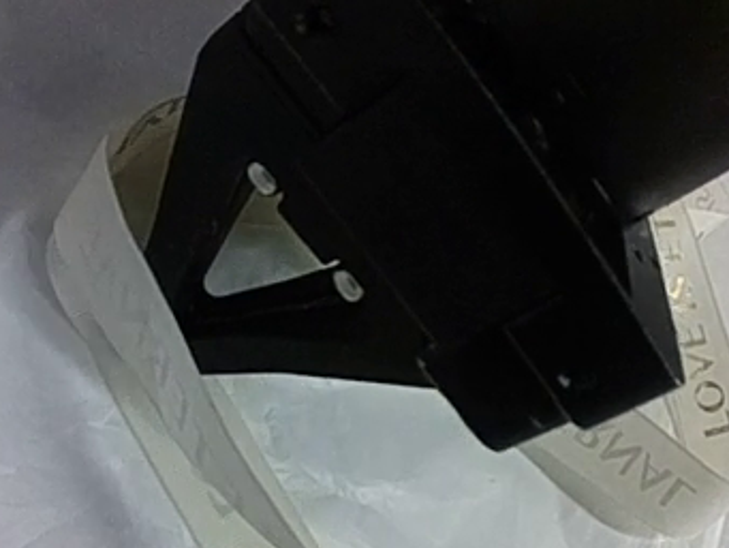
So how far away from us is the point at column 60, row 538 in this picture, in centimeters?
It's about 15.7 centimeters away.
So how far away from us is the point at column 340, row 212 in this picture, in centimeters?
It's about 9.7 centimeters away.
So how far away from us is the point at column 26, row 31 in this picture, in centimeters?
It's about 19.6 centimeters away.
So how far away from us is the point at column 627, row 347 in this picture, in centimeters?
It's about 8.9 centimeters away.
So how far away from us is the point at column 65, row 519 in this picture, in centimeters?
It's about 15.9 centimeters away.
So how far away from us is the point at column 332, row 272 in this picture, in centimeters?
It's about 13.0 centimeters away.
